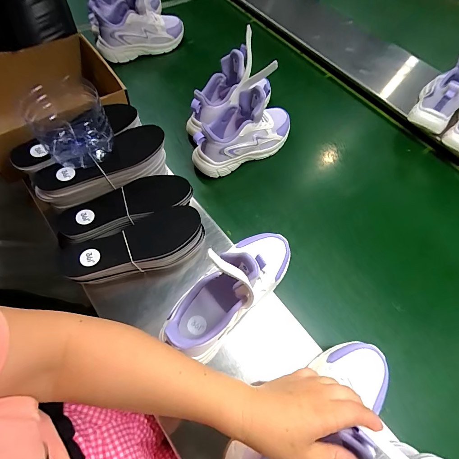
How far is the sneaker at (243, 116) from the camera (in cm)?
55.1
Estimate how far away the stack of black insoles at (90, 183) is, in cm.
46.0
